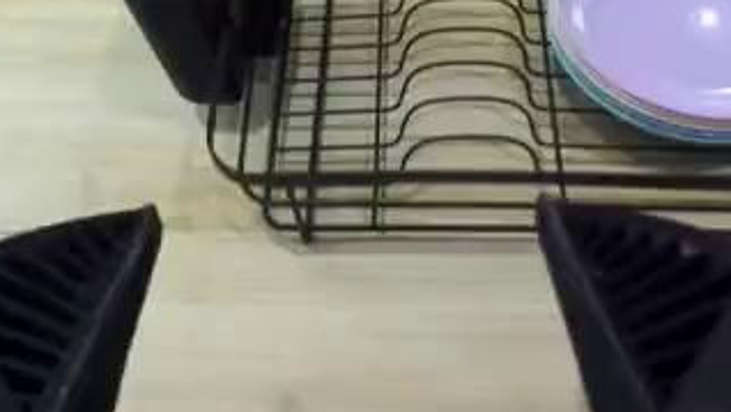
From the camera, how far is point [460, 410]? Roughly 45.0 centimeters.
Which is closest to the camera between point [504, 33] and point [251, 192]? Point [251, 192].
Find the depth of the purple plate at [711, 14]. Roughly 51.4 centimeters.
How far is point [598, 97] from me, looking through this camera? Roughly 48.6 centimeters.
How far is point [394, 235] from me, looking through this camera? Roughly 50.2 centimeters.
Where along the depth axis is point [145, 327], counting from the camera? Roughly 48.1 centimeters.
